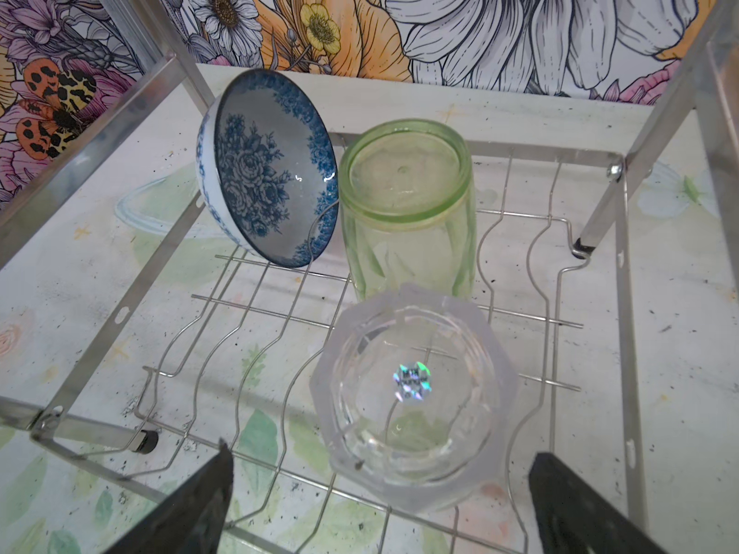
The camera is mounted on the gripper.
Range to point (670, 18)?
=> Point (670, 18) has a depth from the camera of 30.7 cm.
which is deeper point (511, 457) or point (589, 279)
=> Ranking point (511, 457) and point (589, 279) by depth, the farther comes out as point (589, 279).
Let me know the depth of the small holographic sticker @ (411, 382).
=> From the lens, the small holographic sticker @ (411, 382) is about 10.1 cm away.
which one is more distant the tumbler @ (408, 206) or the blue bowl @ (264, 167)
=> Of the two, the tumbler @ (408, 206) and the blue bowl @ (264, 167), the farther is the blue bowl.
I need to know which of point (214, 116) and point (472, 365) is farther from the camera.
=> Of the pair point (214, 116) and point (472, 365), the one farther out is point (214, 116).
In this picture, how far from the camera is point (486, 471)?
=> Point (486, 471) is at a depth of 8.6 cm.
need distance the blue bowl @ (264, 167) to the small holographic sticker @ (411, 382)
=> The blue bowl @ (264, 167) and the small holographic sticker @ (411, 382) sit about 21.5 cm from each other.
